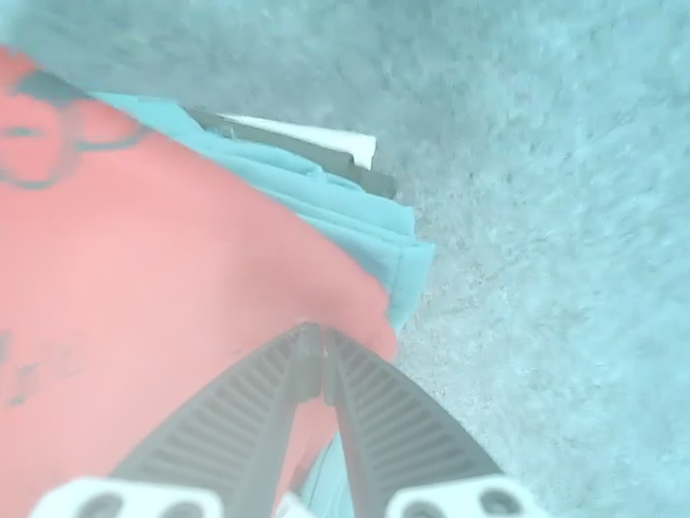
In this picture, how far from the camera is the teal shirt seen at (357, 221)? 14.1 cm
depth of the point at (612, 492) 20.4 cm
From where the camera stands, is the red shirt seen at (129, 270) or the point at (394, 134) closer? the red shirt seen at (129, 270)
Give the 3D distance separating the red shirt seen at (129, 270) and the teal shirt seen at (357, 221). 6.5 cm
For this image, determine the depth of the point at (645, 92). 19.2 cm
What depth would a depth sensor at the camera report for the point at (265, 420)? 9.6 cm
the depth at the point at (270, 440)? 9.6 cm
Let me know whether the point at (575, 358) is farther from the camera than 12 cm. yes
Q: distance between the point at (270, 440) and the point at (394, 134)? 12.6 cm
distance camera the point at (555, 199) 19.2 cm
